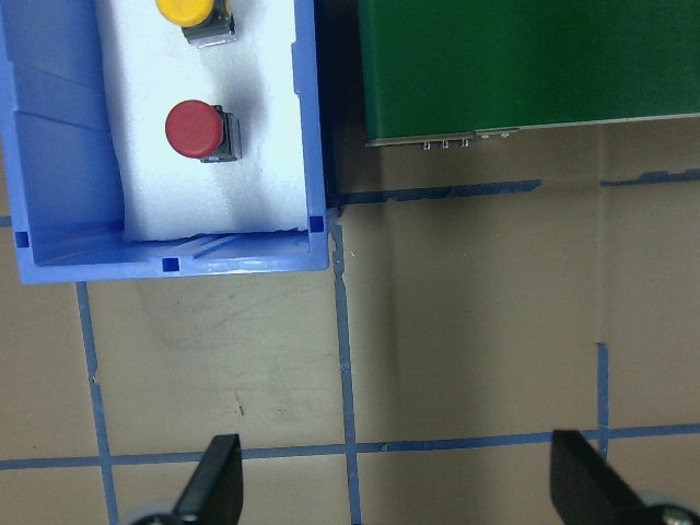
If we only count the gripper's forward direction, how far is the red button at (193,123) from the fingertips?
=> Approximately 8.1 inches.
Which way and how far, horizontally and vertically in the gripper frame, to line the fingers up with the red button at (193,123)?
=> To line the gripper up with the red button at (193,123) in its own frame, it should move 4.9 inches left and 5.3 inches up.
